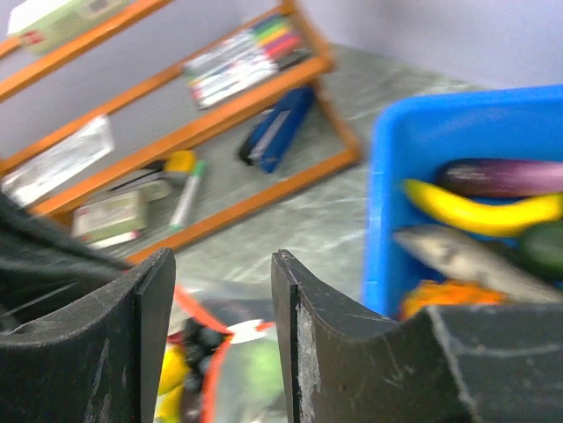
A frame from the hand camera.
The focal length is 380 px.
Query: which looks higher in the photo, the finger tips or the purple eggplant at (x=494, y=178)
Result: The purple eggplant at (x=494, y=178).
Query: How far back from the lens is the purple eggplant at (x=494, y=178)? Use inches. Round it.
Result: Around 16 in.
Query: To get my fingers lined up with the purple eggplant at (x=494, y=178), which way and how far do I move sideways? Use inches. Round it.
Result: Right: 11 in.
